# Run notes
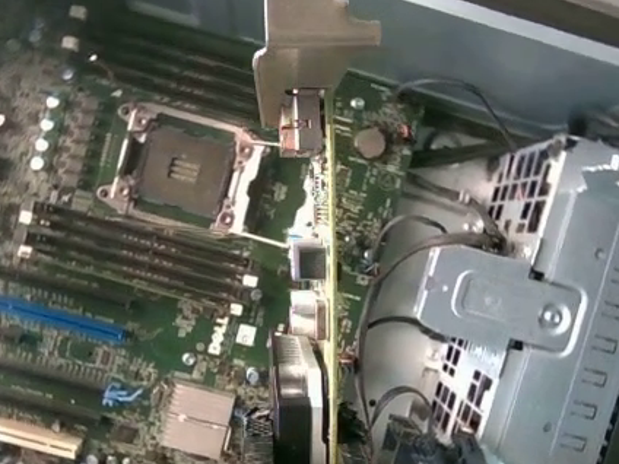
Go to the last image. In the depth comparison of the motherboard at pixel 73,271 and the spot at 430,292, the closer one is the spot at 430,292.
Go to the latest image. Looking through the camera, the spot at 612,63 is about 25 cm away.
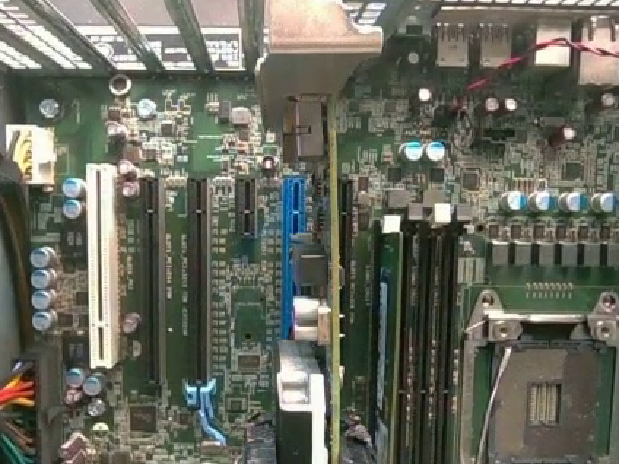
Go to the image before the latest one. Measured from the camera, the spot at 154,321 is 38 cm away.
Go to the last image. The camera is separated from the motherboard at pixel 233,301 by 25 cm.
